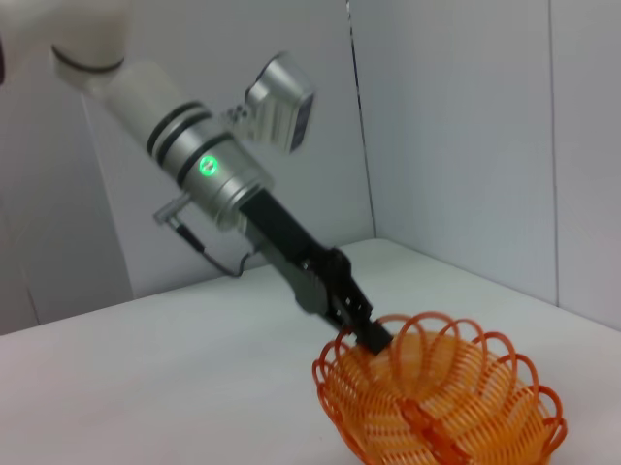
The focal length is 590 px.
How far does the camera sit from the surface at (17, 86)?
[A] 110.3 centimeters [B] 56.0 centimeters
[A]
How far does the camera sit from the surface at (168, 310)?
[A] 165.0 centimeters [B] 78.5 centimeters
[B]
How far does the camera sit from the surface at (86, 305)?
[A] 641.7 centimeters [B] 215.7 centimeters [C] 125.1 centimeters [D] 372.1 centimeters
[C]
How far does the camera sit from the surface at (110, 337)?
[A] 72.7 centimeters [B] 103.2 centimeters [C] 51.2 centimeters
[A]
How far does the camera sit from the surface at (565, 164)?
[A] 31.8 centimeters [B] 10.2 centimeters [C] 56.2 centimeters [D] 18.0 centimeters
[C]
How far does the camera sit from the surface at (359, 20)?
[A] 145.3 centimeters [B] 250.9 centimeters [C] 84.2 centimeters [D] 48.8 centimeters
[C]
